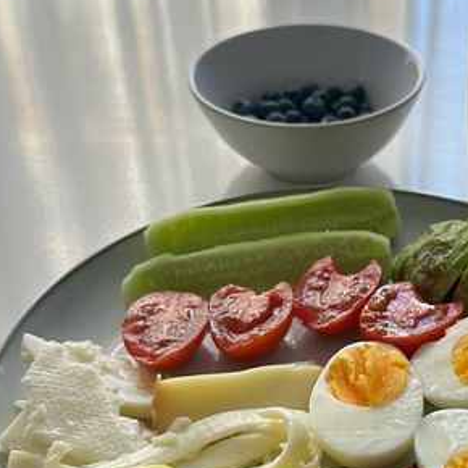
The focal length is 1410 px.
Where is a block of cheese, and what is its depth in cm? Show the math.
Location: (233, 391)
Edges: (152, 404), (317, 378)
Size in the image = √((317 − 152)² + (404 − 378)²) = 167 px
True size ≈ 6.3 cm
Distance = focal length × true size ÷ size in the image = 1410 × 6.3 ÷ 167 = 53.2 cm
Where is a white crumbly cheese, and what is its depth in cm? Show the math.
Location: (75, 410)
Edges: (7, 465), (133, 363)
Size in the image = √((133 − 7)² + (465 − 363)²) = 162 px
True size ≈ 6.0 cm
Distance = focal length × true size ÷ size in the image = 1410 × 6.0 ÷ 162 = 52.2 cm
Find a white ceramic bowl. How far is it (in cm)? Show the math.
Location: (296, 71)
Edges: (194, 96), (418, 92)
Size in the image = √((418 − 194)² + (96 − 92)²) = 224 px
True size ≈ 11.4 cm
Distance = focal length × true size ÷ size in the image = 1410 × 11.4 ÷ 224 = 71.8 cm
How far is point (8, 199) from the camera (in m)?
0.69
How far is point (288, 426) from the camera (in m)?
0.51
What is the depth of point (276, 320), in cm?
57.4
